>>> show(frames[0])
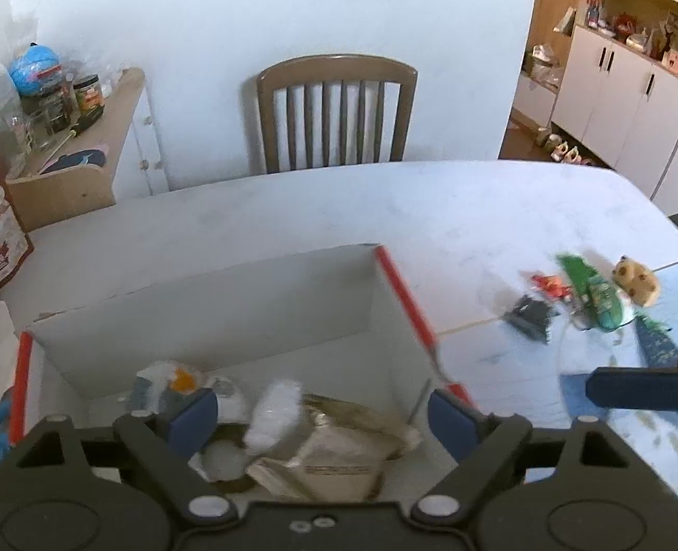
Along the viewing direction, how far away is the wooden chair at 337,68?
approximately 938 millimeters
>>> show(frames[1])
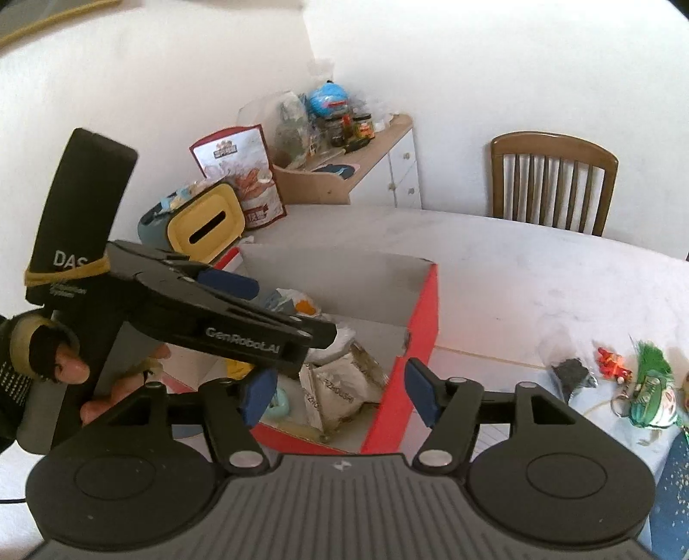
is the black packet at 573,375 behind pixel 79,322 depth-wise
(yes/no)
yes
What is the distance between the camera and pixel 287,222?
approximately 691 millimeters
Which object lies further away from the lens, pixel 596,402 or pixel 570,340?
pixel 570,340
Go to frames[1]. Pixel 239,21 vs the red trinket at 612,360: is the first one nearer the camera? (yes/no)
no
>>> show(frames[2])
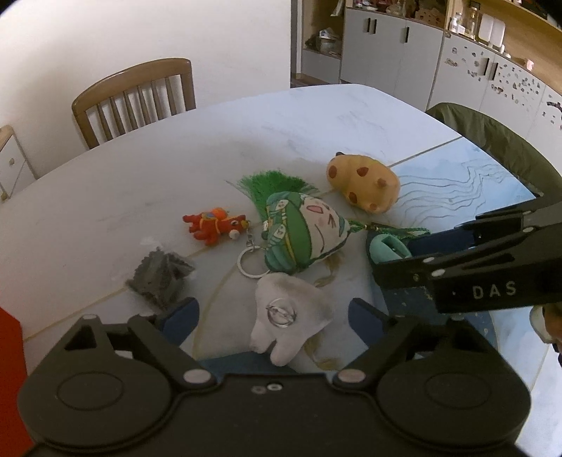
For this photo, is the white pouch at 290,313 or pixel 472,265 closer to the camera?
pixel 472,265
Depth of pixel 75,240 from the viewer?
approximately 222 millimeters
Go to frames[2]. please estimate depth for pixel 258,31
approximately 877 millimeters
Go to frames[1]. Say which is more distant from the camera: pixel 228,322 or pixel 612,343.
pixel 612,343
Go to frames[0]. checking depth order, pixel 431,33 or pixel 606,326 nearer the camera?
pixel 606,326
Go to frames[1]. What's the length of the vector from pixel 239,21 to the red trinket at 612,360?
approximately 1154 millimeters
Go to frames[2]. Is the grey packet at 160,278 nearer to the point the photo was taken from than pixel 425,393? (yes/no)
no
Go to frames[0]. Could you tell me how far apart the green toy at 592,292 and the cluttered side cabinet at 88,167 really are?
approximately 668 millimeters
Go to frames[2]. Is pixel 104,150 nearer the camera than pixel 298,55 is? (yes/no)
yes
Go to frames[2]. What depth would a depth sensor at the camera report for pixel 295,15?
approximately 2041 millimeters
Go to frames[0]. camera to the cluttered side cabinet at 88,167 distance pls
approximately 449 millimeters
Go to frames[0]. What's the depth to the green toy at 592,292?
approximately 383 millimeters
